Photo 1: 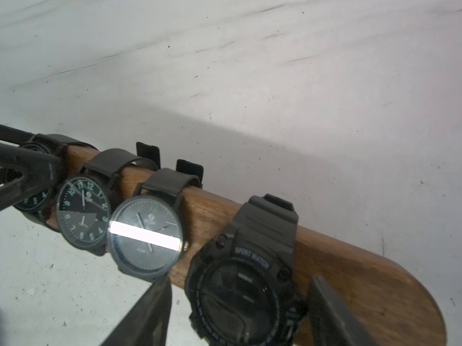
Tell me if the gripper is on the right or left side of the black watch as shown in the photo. right
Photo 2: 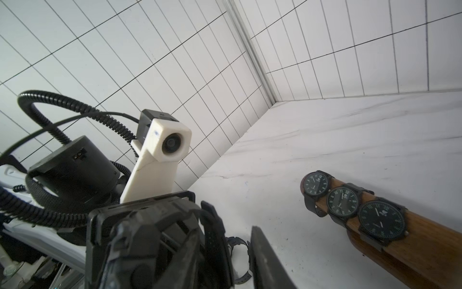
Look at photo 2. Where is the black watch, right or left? right
